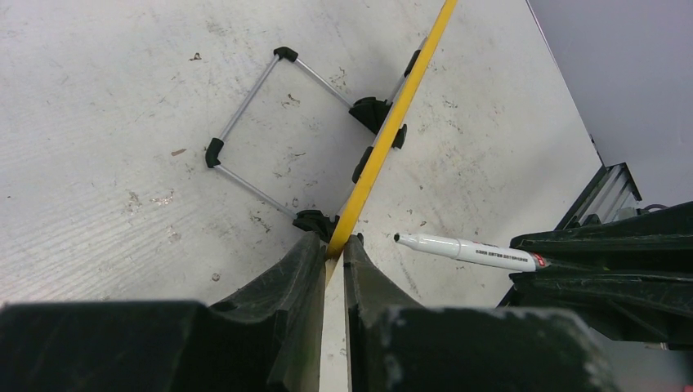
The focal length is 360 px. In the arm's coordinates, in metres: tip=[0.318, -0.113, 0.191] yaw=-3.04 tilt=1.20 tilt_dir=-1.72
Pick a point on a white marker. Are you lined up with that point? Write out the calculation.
White marker: pixel (460, 249)
Spot straight below the gripper: (226, 263)
Offset right in the picture ≈ 0.053 m
Offset up in the picture ≈ -0.002 m
Picture right, in the arm's axes = (cos(yaw), sin(yaw)) = (cos(-3.04), sin(-3.04)) = (-0.995, -0.101)
Picture up, in the arm's axes = (-sin(yaw), cos(yaw)) = (0.101, -0.995)
Move = offset right × picture right + offset up × picture up = 0.053 × (-0.995, -0.101) + (-0.002) × (0.101, -0.995) = (-0.053, -0.003) m
New position = tip + move = (0.318, -0.113) + (-0.053, -0.003) = (0.265, -0.116) m
Distance to move = √((-0.053)² + (-0.003)²) = 0.053 m
Lined up (within 0.02 m)? 0.053 ≥ 0.02, so no
